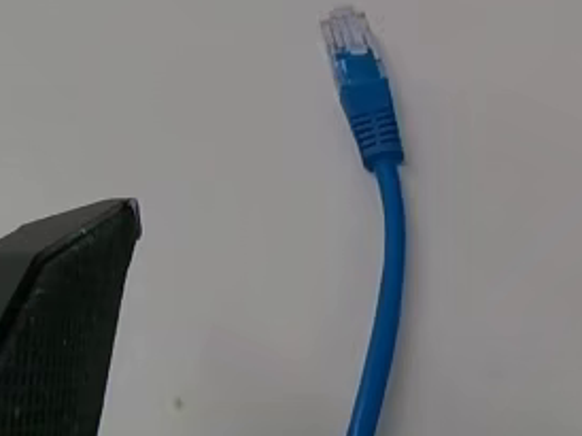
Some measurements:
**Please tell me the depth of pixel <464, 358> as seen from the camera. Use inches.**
about 6.3 inches

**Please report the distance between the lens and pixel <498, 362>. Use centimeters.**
about 15.9 centimeters

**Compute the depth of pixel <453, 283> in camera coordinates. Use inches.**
about 6.7 inches

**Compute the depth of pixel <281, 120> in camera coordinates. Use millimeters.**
about 192 millimeters

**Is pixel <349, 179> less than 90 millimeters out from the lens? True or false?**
false

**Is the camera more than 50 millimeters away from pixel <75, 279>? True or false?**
true

